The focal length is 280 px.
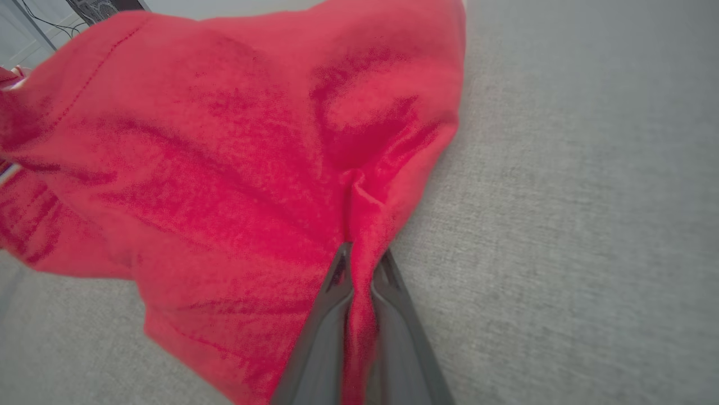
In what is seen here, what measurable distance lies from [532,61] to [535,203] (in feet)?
0.296

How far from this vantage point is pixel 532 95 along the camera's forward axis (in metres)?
0.126

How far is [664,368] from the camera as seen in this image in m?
0.066

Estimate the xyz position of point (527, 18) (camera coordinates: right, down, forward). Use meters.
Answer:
(0.102, -0.125, 0.163)

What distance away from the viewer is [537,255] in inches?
3.51

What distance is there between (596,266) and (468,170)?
0.179 feet

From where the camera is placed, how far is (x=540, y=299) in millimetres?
83

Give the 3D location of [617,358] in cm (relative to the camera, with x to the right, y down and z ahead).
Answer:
(6.8, 3.6, 7.0)

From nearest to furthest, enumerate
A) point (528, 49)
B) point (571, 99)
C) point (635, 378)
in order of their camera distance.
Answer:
point (635, 378) < point (571, 99) < point (528, 49)

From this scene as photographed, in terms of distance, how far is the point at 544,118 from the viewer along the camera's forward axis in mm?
116

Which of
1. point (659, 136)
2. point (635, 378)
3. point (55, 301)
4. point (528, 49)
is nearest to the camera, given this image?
point (635, 378)

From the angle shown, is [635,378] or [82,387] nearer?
[635,378]

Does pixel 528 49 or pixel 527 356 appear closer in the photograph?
pixel 527 356

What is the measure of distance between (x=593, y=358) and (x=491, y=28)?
18.4cm

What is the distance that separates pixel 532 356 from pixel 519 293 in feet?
0.059

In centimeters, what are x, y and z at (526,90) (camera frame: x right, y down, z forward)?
(7.9, -6.3, 12.8)

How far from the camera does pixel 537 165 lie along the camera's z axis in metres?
0.106

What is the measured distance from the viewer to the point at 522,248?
0.092 m

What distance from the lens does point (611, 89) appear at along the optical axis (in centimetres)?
11.5

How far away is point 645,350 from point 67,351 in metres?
0.251

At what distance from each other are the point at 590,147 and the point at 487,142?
0.037 meters

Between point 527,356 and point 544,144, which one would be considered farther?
point 544,144

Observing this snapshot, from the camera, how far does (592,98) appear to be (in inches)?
4.53
